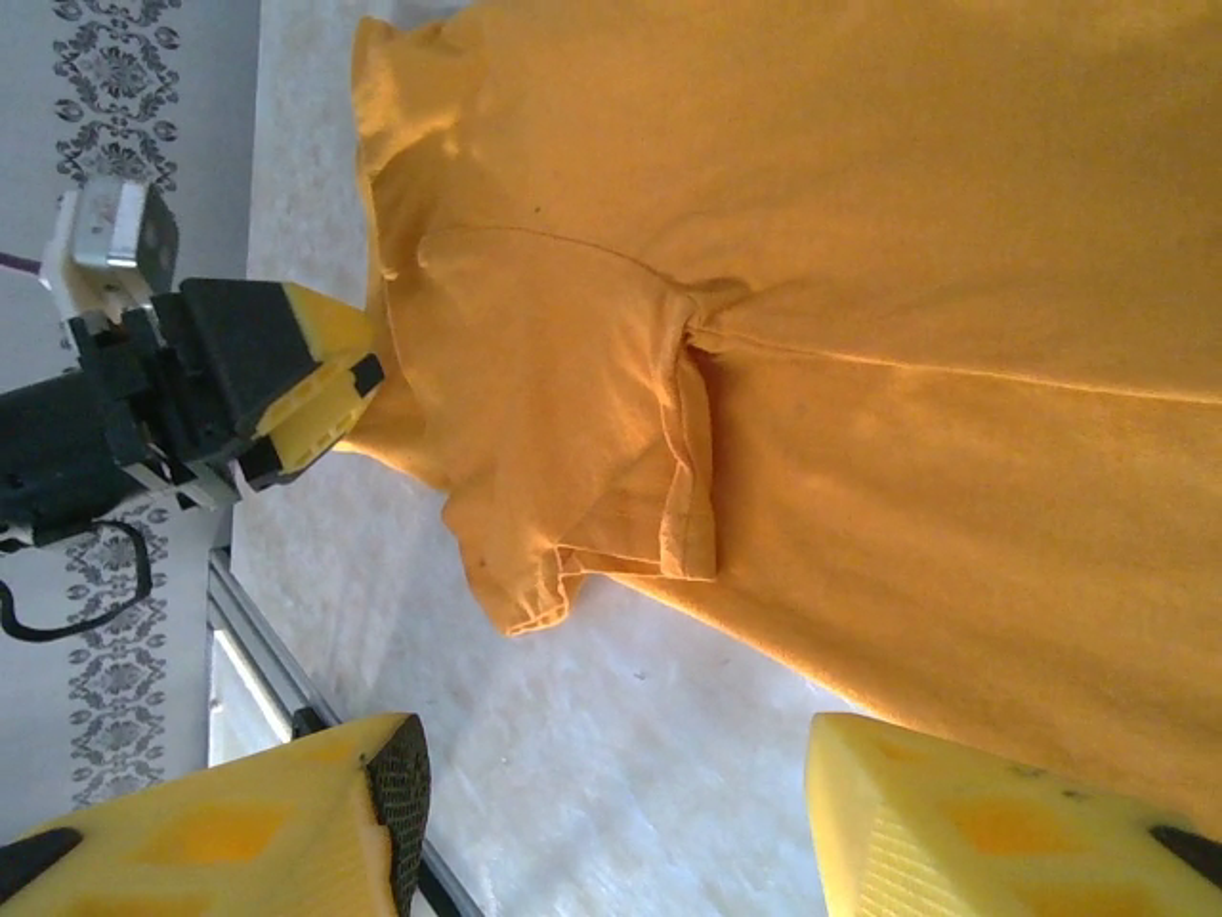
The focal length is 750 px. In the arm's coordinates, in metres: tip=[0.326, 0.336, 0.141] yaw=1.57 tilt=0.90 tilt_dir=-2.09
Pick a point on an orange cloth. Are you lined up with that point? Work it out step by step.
Orange cloth: pixel (799, 316)
Going straight down, the gripper lands at: (1004, 593)
Gap right in the image ≈ -0.054 m
Gap up in the image ≈ 0.071 m
Image right, in the arm's axes = (cos(yaw), sin(yaw)) = (cos(1.57), sin(1.57)) = (0.001, 1.000)
Image up, in the arm's axes = (-sin(yaw), cos(yaw)) = (-1.000, 0.001)
Move = gap right × image right + gap up × image up = -0.054 × (0.001, 1.000) + 0.071 × (-1.000, 0.001) = (-0.071, -0.054) m
Target = tip + move = (0.326, 0.336) + (-0.071, -0.054) = (0.255, 0.282) m
Length of the move = √((-0.071)² + (-0.054)²) = 0.089 m
Lined up (within 0.02 m)? 0.089 ≥ 0.02, so no
